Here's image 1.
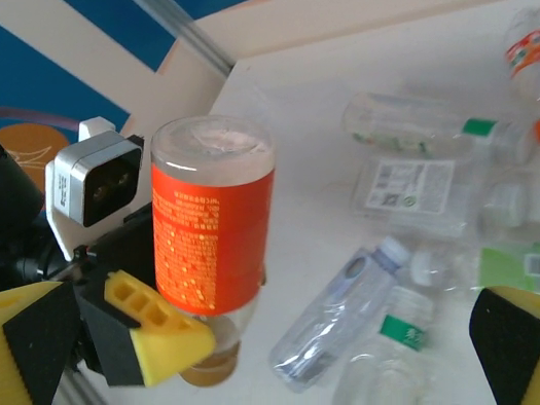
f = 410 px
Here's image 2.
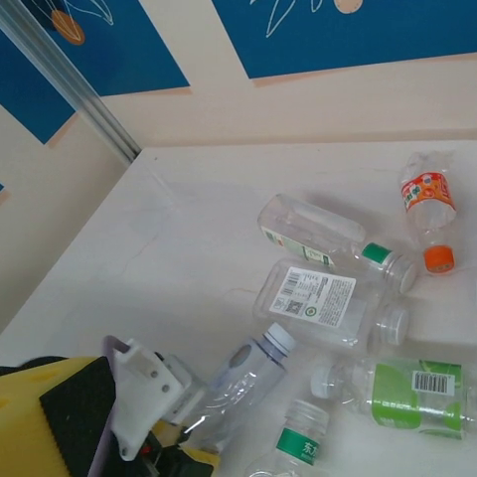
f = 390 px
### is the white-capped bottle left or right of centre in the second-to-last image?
right

